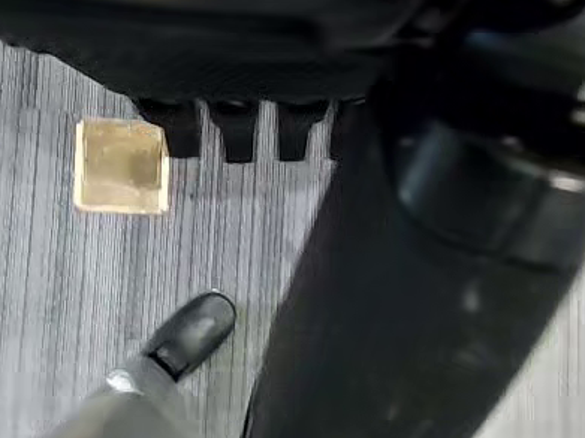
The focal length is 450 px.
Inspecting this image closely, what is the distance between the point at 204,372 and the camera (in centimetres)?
58.3

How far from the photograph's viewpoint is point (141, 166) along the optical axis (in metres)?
0.583

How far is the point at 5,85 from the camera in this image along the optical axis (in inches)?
22.45

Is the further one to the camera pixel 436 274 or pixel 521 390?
pixel 521 390

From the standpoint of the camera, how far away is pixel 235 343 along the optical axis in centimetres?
58.9

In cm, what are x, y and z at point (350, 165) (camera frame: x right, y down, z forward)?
(0.7, -0.6, 5.2)

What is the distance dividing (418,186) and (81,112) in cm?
62.4

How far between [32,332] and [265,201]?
0.342 m

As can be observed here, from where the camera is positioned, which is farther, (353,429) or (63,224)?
(63,224)

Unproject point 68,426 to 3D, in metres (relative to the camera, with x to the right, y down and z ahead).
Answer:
(-0.119, 0.110, 0.234)

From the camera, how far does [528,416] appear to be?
635 millimetres

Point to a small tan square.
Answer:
(120, 165)

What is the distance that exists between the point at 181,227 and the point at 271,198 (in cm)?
12.5

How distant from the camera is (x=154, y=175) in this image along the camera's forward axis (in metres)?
0.584

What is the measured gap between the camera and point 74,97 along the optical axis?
580 mm

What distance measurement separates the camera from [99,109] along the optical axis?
0.583 meters

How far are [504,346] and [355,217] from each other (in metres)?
0.020
